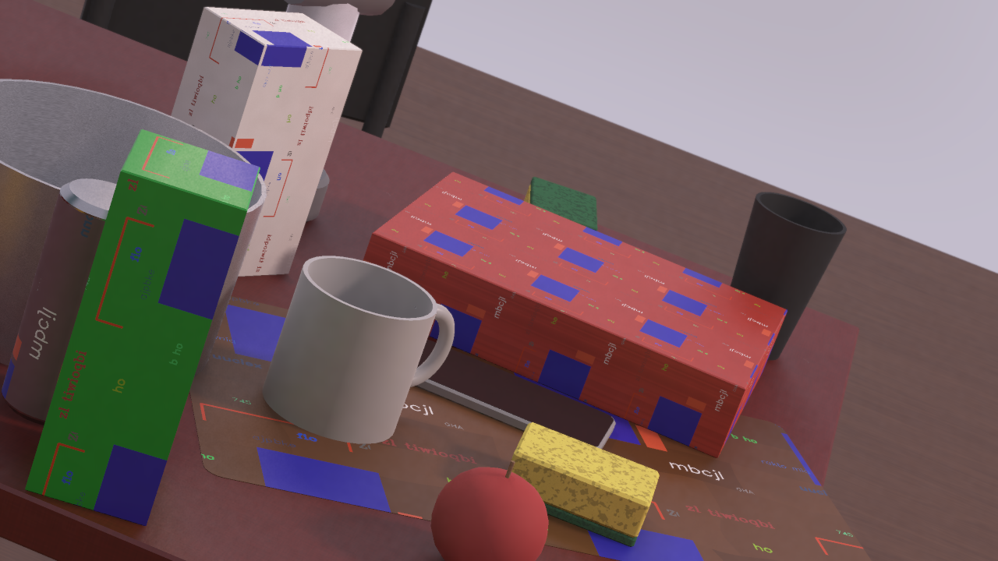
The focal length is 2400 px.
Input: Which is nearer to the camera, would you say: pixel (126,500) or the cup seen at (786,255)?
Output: Pixel (126,500)
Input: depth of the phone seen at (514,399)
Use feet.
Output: 5.2 feet
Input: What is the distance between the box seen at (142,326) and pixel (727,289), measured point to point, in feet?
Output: 2.2 feet
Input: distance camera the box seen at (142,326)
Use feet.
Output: 4.1 feet
